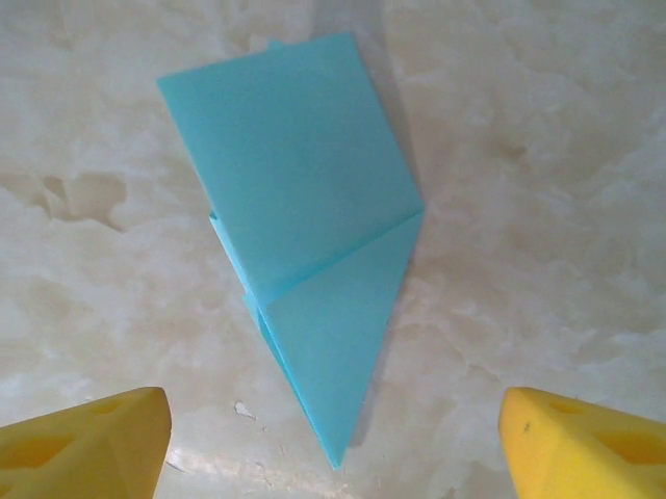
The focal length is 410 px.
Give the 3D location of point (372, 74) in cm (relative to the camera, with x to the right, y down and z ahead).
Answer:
(2.0, -9.3, 21.2)

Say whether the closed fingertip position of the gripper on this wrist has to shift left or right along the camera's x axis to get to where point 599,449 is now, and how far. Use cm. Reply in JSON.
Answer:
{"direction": "right", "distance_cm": 4.2}

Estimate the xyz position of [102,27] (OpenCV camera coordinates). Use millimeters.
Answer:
(-115, -113, 202)

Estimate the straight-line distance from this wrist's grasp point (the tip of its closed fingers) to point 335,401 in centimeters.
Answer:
10.7

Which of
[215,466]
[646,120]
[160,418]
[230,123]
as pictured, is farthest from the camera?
[646,120]

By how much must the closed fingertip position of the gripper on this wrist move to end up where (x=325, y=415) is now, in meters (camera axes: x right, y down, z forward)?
(-0.004, 0.041, 0.099)

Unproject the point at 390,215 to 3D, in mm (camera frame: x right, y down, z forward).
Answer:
(29, -19, 205)

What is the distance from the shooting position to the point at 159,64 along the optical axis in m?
0.203

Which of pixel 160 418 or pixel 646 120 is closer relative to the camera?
pixel 160 418

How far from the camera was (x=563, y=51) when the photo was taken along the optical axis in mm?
221

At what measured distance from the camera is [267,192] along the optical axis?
183mm

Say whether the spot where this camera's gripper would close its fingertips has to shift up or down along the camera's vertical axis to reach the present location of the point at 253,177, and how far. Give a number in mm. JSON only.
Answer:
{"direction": "up", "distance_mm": 69}

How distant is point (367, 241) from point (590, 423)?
134 millimetres

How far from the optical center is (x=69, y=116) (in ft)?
0.653

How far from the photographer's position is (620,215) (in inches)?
8.67

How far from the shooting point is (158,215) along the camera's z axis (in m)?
0.201

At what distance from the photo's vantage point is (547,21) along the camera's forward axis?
22.0 centimetres

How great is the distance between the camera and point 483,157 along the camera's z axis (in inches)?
8.47

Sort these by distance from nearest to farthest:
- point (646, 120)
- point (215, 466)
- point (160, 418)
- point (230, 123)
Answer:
point (160, 418), point (230, 123), point (215, 466), point (646, 120)

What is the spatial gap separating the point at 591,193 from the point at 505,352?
0.322 feet

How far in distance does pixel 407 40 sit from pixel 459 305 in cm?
14.2

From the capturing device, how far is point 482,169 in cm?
21.5

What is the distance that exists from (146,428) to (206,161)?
11.9 cm

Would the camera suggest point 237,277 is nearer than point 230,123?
No

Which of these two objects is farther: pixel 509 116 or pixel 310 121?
pixel 509 116

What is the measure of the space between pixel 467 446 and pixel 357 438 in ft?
0.189

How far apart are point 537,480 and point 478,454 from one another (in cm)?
14.7
